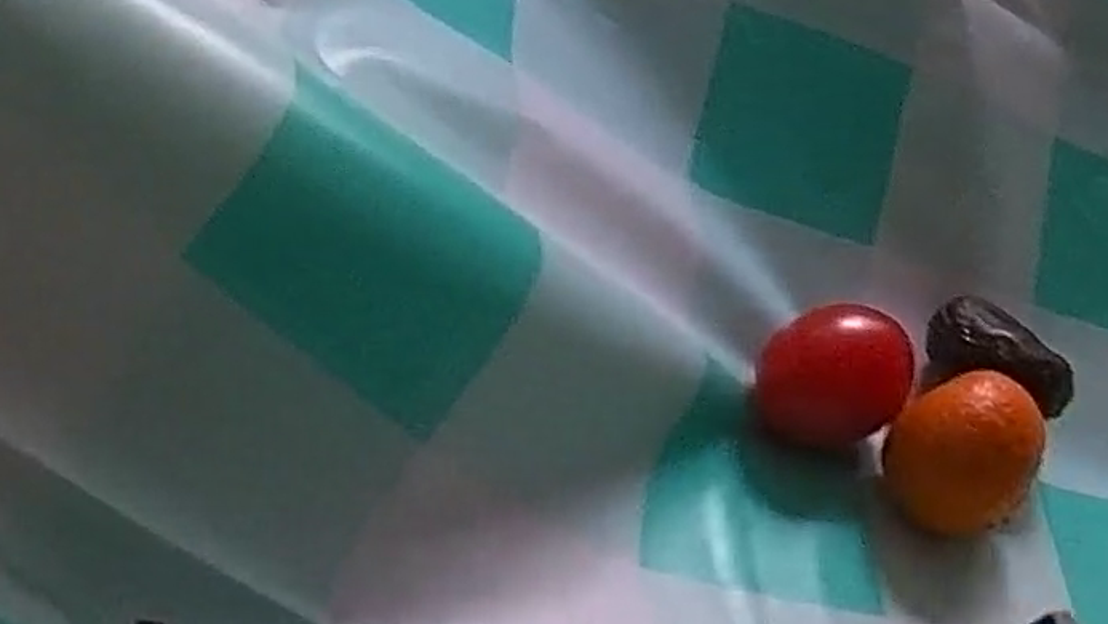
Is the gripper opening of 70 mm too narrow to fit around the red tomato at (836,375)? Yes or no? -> No.
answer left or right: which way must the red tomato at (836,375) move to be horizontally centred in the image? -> left
